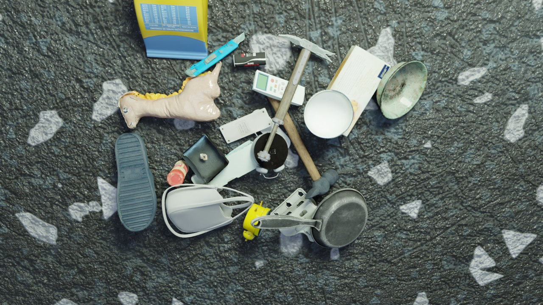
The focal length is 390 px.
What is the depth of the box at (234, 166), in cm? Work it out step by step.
Edge pixels: (191, 181), (253, 141)
Physical size ≈ 19.8 cm
Size in the image = √((253 − 191)² + (181 − 141)²) = 74 px
Depth = focal length × physical size ÷ size in the image = 390 × 19.8 ÷ 74 = 104.4 cm
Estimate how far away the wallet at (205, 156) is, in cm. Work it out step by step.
Edge pixels: (191, 145), (217, 174)
Physical size ≈ 10.3 cm
Size in the image = √((217 − 191)² + (174 − 145)²) = 39 px
Depth = focal length × physical size ÷ size in the image = 390 × 10.3 ÷ 39 = 103.0 cm
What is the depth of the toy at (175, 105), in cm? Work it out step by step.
Edge pixels: (125, 122), (219, 88)
Physical size ≈ 25.6 cm
Size in the image = √((219 − 125)² + (122 − 88)²) = 100 px
Depth = focal length × physical size ÷ size in the image = 390 × 25.6 ÷ 100 = 99.8 cm
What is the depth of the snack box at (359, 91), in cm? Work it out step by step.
Edge pixels: (385, 62), (342, 134)
Physical size ≈ 21.4 cm
Size in the image = √((385 − 342)² + (134 − 62)²) = 84 px
Depth = focal length × physical size ÷ size in the image = 390 × 21.4 ÷ 84 = 99.4 cm
